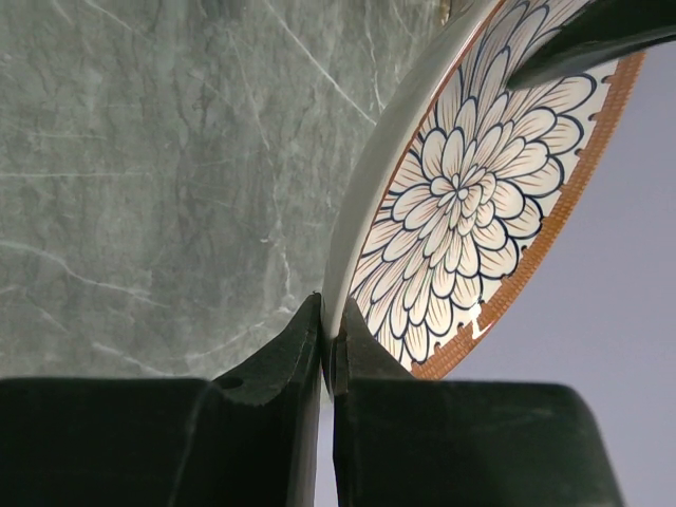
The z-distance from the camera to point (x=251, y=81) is 31.1 centimetres.
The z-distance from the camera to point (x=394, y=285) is 18.2 centimetres.
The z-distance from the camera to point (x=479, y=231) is 22.7 centimetres.
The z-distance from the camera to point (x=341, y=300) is 10.6 centimetres.
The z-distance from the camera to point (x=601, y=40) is 10.7 centimetres.
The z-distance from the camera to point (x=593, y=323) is 59.2 centimetres.
